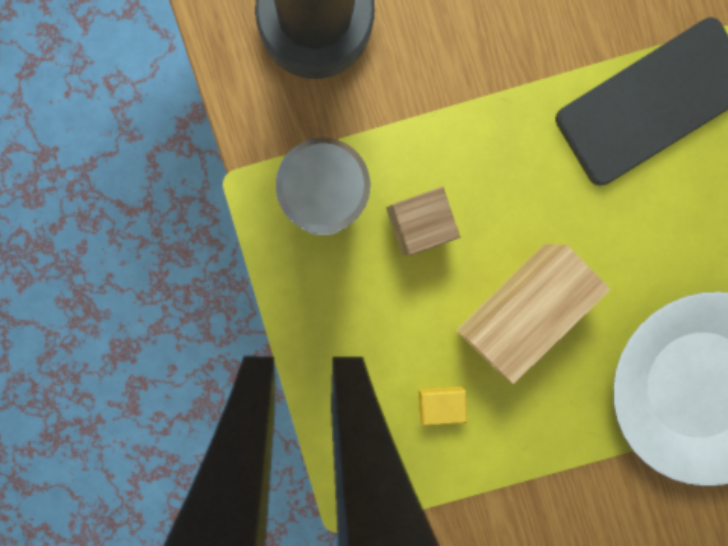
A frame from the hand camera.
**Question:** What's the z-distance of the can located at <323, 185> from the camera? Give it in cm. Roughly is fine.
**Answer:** The depth is 30 cm.

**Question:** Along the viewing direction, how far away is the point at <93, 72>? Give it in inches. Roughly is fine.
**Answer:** 52 in or so.

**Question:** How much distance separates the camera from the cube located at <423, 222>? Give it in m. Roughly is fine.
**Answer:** The camera is 0.40 m from the cube located at <423, 222>.

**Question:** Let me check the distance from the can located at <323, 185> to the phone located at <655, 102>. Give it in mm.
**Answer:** 294 mm or so.

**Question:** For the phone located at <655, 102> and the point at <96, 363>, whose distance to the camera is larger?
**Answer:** That would be the point at <96, 363>.

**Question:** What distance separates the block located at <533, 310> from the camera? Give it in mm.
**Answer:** Roughly 410 mm.

